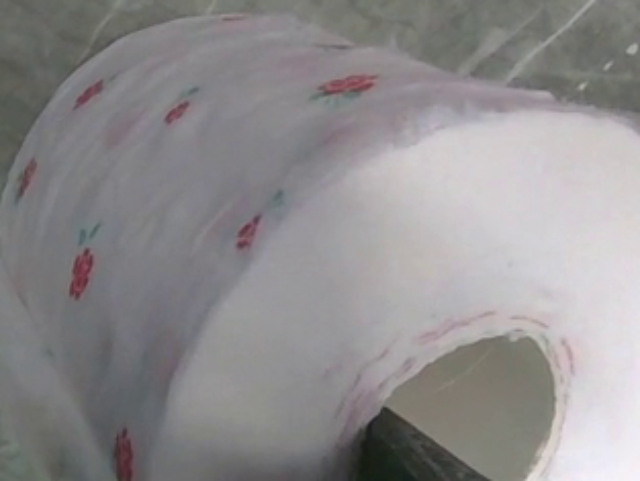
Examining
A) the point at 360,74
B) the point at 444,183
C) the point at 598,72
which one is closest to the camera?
the point at 444,183

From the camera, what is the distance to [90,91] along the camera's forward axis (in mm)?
197

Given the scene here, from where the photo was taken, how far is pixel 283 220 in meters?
0.119

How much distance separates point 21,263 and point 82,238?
3.5 centimetres

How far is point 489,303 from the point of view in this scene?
0.138 meters

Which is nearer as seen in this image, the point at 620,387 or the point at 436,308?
the point at 436,308

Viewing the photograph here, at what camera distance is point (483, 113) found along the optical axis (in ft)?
0.420

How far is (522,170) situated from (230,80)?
0.058 m

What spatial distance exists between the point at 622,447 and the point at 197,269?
90mm

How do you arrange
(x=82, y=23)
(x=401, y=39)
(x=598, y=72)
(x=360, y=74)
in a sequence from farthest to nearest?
1. (x=598, y=72)
2. (x=401, y=39)
3. (x=82, y=23)
4. (x=360, y=74)

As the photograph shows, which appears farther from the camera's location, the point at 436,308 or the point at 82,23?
the point at 82,23

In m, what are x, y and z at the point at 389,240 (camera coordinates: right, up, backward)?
(0.009, 0.000, -0.126)

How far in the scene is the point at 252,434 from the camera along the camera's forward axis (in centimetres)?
12.5

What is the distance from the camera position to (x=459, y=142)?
126mm

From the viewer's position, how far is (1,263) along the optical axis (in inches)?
7.86

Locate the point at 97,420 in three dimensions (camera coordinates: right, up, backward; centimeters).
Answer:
(-3.6, -2.9, -13.8)

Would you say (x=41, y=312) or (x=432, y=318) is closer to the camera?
(x=432, y=318)

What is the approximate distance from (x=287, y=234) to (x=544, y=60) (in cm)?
18.4

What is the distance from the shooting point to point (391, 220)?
4.93 inches

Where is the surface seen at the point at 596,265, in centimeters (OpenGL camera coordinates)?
(4.3, -0.4, -14.7)

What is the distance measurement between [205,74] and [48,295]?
0.052 meters

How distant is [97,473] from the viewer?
0.136 metres
